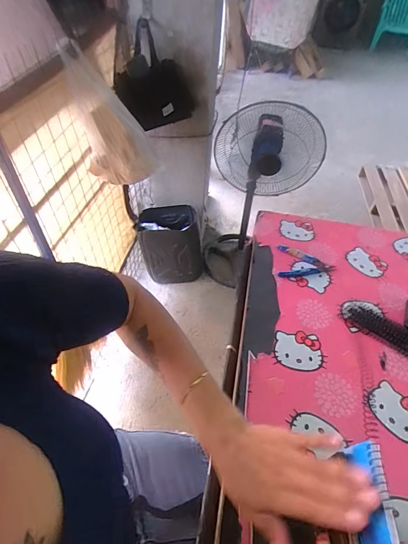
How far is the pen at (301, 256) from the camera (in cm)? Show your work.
Opposite edges: (277, 246), (332, 270)
Physical size across the view ≈ 12.3 cm
Size in pixels = √((332 - 277)² + (270 - 246)²) = 60 px
Focal length ≈ 330 px
Depth = focal length · physical size / size in pixels = 330 · 12.3 / 60 = 67.7 cm
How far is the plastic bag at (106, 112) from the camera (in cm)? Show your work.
Opposite edges: (74, 41), (111, 184)
Physical size across the view ≈ 44.0 cm
Size in pixels = √((111 - 74)² + (184 - 41)²) = 148 px
Depth = focal length · physical size / size in pixels = 330 · 44.0 / 148 = 98.1 cm
